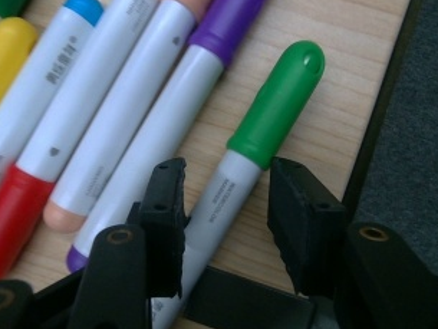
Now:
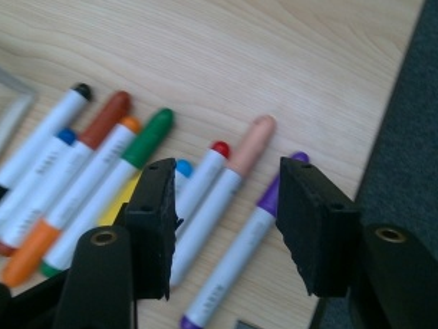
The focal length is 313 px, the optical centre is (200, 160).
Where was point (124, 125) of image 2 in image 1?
out of view
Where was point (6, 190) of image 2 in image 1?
out of view
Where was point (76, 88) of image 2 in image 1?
out of view
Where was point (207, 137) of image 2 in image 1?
out of view
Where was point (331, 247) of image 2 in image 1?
on the gripper
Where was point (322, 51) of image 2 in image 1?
out of view
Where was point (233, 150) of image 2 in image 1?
out of view
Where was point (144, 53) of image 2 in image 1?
out of view
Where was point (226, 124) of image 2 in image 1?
out of view
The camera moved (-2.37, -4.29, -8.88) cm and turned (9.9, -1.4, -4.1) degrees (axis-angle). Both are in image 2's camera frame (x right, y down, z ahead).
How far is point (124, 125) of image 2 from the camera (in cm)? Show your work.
Same point in image 1: out of view, so can't triangulate
Depth ≈ 21.5 cm
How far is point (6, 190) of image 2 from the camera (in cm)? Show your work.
Same point in image 1: out of view, so can't triangulate
Depth ≈ 20.9 cm
